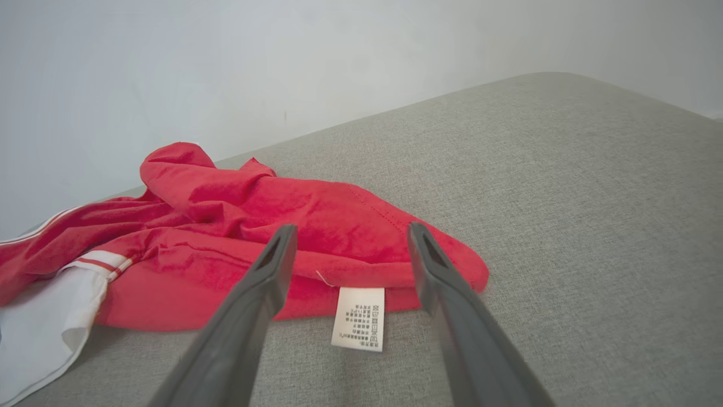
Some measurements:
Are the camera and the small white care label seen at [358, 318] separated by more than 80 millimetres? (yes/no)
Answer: yes
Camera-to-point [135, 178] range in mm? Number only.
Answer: 646
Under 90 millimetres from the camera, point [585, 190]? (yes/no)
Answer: no
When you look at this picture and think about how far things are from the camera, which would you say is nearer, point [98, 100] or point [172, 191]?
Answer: point [172, 191]
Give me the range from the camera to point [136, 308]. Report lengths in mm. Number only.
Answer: 190
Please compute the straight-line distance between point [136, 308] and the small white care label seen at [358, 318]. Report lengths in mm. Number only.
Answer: 162
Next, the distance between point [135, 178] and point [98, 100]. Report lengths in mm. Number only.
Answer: 178
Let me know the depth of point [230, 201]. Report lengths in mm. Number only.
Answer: 220
